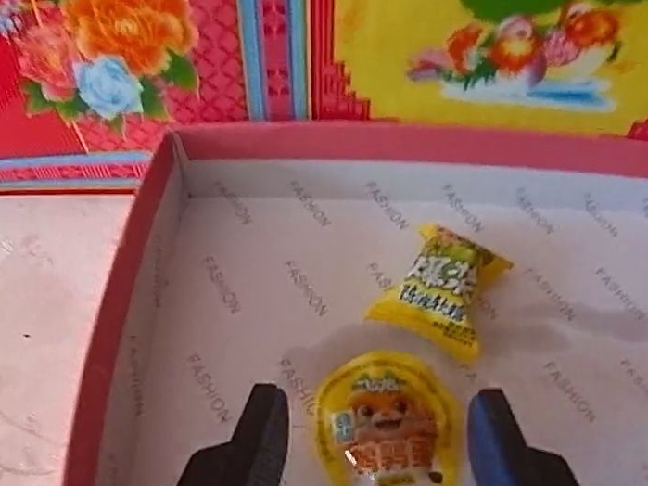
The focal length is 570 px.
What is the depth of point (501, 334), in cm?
17.1
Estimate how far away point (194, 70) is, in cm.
16.0
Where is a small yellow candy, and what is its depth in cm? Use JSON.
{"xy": [430, 302], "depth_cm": 15.8}
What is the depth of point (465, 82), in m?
0.17
